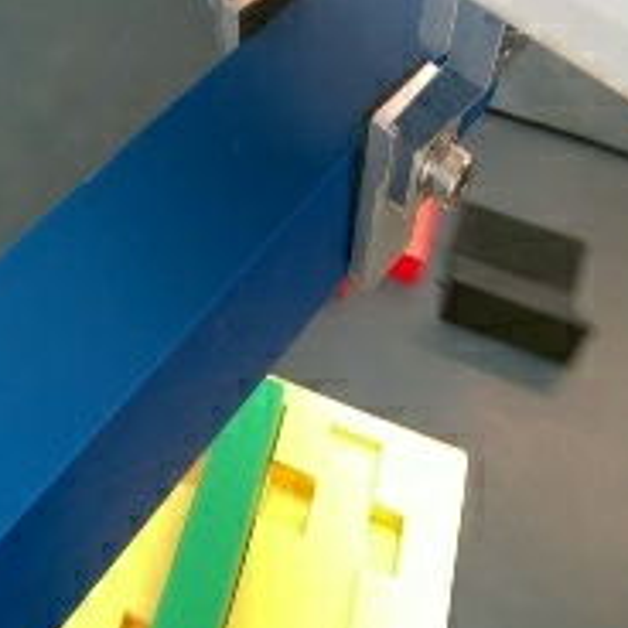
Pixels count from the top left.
Estimate the distance between the camera and pixel 49,568.
approximately 9.6 centimetres

Which is the more faraway one, pixel 626,199 or pixel 261,29?
pixel 626,199

Give me the direct distance from pixel 626,199 to pixel 261,29.
approximately 55.8 centimetres

Compute the depth of pixel 370,151 in camera coordinates.
approximately 12.0 centimetres

What distance is pixel 203,547 from the camera at?
approximately 32.2 centimetres

